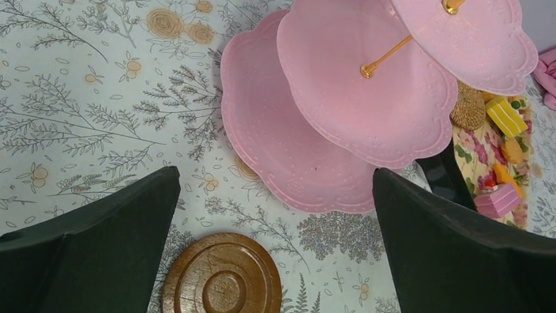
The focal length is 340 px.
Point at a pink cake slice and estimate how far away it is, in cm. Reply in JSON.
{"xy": [494, 204], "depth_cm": 46.9}
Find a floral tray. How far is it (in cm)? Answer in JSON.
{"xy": [478, 152], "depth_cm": 53.3}
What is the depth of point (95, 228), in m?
0.08
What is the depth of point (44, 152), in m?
0.29
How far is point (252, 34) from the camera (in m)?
0.41
